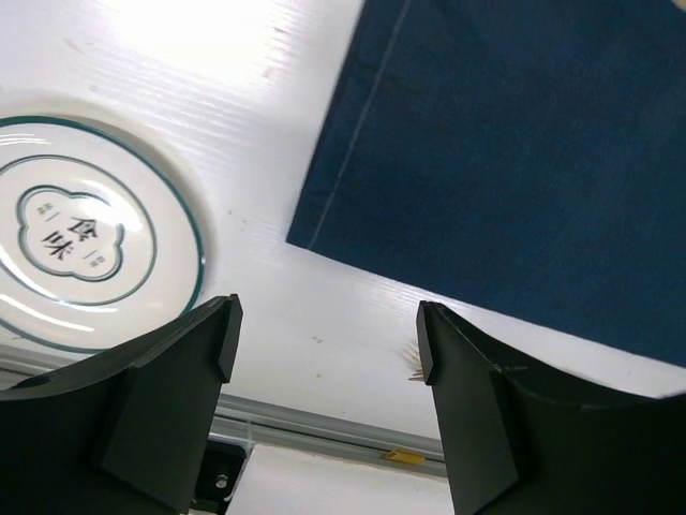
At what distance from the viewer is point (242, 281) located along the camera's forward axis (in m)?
0.335

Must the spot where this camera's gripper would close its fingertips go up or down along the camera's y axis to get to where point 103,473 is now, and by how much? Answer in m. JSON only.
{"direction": "down", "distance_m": 0.021}

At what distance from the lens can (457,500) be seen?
0.106m

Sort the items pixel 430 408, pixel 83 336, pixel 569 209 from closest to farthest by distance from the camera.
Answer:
pixel 569 209 < pixel 83 336 < pixel 430 408

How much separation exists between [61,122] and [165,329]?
0.238 metres

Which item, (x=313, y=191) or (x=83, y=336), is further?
(x=83, y=336)

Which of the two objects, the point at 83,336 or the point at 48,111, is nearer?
the point at 48,111

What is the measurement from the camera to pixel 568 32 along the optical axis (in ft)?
0.881

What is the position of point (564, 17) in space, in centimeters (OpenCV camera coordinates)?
(14.1, -15.5, 26.4)

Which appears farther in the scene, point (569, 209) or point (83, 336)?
point (83, 336)

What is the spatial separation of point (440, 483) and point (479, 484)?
418mm

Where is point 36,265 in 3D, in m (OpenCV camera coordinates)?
(-0.231, 0.003, 0.314)

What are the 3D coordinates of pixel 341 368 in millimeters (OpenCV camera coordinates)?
(-2, 97, 381)

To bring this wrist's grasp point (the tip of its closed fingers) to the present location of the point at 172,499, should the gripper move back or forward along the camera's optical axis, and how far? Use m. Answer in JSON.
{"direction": "back", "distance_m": 0.048}

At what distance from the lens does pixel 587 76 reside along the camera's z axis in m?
0.281

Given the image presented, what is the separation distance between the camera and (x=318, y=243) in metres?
0.321

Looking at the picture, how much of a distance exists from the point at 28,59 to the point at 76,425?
0.935 feet

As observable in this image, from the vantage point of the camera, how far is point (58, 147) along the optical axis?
0.279 meters

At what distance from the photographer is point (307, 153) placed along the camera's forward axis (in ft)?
0.963

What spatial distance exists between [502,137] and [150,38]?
0.239 meters

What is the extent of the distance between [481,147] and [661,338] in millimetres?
267

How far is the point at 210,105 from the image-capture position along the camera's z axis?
27.5cm

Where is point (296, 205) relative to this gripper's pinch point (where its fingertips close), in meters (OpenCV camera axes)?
(-0.028, -0.058, 0.160)

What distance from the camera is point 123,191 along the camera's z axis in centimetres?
29.5

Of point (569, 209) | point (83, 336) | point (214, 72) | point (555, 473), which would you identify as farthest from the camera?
point (83, 336)

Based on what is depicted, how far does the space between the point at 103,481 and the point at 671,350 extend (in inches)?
18.96

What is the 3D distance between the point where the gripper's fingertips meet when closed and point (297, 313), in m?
0.206
